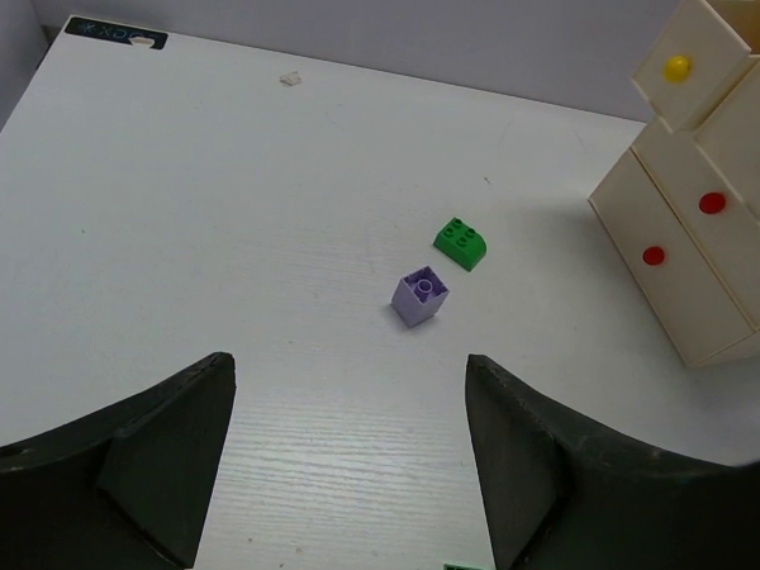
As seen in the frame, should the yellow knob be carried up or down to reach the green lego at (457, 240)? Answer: down
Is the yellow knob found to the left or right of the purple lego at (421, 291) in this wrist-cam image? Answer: right
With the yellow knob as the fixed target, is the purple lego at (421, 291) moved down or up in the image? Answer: up
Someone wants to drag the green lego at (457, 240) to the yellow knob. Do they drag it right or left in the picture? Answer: right
